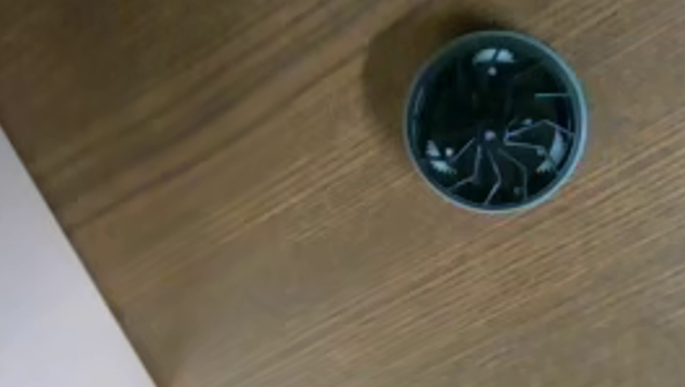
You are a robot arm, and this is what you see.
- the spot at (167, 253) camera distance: 30.0 cm.
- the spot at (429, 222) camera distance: 27.3 cm.
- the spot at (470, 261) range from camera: 27.2 cm.
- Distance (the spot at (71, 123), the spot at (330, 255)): 9.8 cm.
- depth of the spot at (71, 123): 29.7 cm.
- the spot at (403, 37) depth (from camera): 26.0 cm.
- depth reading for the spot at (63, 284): 29.6 cm.
